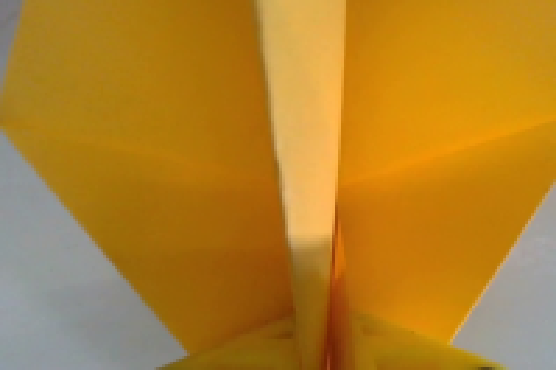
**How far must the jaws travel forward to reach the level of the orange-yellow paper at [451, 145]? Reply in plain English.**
About 12 millimetres.

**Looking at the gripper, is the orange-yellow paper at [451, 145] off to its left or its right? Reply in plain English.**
My answer: right.

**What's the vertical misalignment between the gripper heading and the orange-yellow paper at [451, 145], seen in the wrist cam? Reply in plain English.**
Roughly 42 millimetres up.

